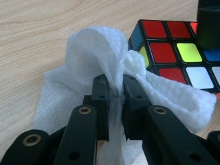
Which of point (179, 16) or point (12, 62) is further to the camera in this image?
point (179, 16)

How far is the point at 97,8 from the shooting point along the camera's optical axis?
0.18 meters

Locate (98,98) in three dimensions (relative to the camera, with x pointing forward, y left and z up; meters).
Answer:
(0.065, 0.005, -0.007)

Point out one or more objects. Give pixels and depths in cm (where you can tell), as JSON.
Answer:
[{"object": "crumpled white tissue", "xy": [101, 51]}, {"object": "cube", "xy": [181, 55], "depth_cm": 12.2}]

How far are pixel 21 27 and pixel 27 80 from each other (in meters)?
0.06

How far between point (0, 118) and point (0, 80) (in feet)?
0.11

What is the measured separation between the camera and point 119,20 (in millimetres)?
179

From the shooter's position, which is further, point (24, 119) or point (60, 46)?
point (60, 46)

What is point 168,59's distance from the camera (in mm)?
118

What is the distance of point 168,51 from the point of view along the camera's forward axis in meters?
0.12

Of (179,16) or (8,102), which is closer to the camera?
(8,102)

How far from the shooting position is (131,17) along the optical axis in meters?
0.18

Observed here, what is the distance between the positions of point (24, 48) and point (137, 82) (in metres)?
0.12

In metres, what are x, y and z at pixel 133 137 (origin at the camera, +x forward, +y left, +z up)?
(0.071, -0.011, -0.026)

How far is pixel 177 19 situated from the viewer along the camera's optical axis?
0.20m

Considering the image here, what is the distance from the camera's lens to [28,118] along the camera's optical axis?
4.41 inches

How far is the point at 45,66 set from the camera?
13.4 centimetres

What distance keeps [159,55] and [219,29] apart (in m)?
0.04
